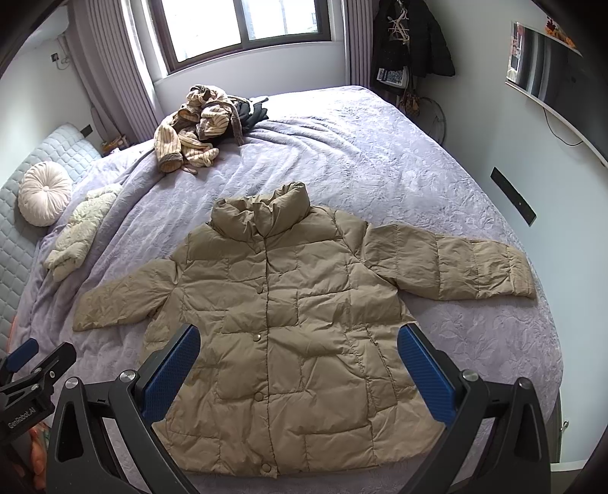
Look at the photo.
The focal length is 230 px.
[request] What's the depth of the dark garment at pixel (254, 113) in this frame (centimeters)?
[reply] 95.9 centimeters
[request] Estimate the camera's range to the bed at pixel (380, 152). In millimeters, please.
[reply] 719 millimeters
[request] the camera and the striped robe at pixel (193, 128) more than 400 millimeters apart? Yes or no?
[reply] yes
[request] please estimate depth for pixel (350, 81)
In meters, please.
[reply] 1.414 meters
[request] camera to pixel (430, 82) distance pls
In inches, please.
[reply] 49.4 inches
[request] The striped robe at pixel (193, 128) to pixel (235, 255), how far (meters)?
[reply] 0.761 meters
